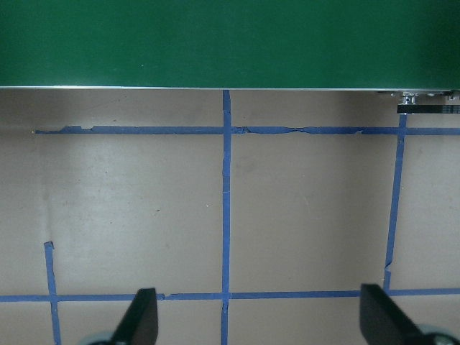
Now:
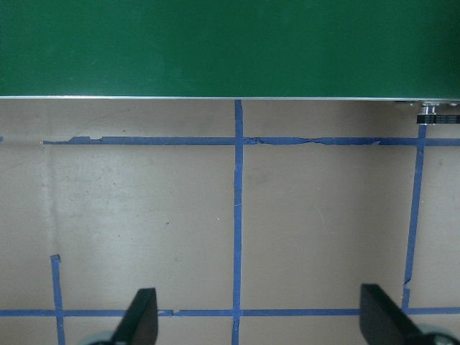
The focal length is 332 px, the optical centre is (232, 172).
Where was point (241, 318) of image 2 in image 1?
[230, 300]
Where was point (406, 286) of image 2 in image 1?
[387, 269]
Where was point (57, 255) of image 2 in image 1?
[51, 242]
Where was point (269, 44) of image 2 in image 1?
[255, 36]
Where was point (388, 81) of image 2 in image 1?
[369, 72]
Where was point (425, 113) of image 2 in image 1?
[405, 103]
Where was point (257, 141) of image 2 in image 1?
[245, 131]
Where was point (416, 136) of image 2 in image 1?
[397, 125]
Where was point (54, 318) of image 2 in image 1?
[48, 303]
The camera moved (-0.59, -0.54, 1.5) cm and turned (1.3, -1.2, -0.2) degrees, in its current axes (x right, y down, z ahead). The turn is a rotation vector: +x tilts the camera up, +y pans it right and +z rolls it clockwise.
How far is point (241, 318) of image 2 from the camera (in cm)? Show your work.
Match in image 1: (230, 300)
Lens distortion: small
Without the rotation = (230, 300) rotated by (-1.3, 1.2, 0.2) degrees = (237, 309)
Shift in y = 309 − 318 = -9 px, too small to triangulate
Estimated depth ≈ 47.1 cm
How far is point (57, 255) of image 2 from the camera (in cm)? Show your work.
Match in image 1: (51, 242)
Lens distortion: small
Without the rotation = (51, 242) rotated by (-1.3, 1.2, 0.2) degrees = (59, 248)
Shift in y = 248 − 255 = -7 px, too small to triangulate
Estimated depth ≈ 45.1 cm
